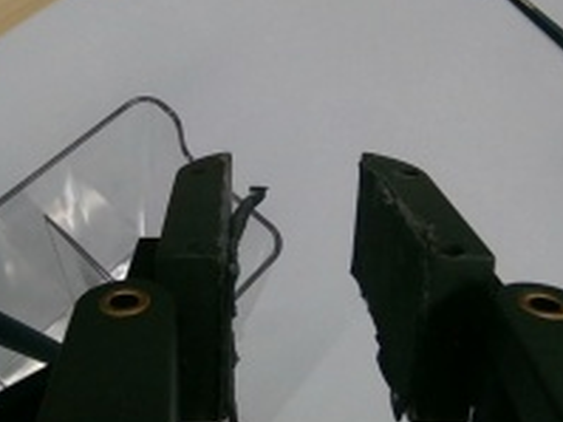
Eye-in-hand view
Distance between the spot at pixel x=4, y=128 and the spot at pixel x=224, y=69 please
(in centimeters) 11.4cm
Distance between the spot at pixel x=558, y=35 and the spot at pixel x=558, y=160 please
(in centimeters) 8.9cm
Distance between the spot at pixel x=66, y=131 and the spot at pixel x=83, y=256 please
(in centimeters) 12.5cm
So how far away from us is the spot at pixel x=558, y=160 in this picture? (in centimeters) 32.8cm
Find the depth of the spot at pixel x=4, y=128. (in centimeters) 28.1cm
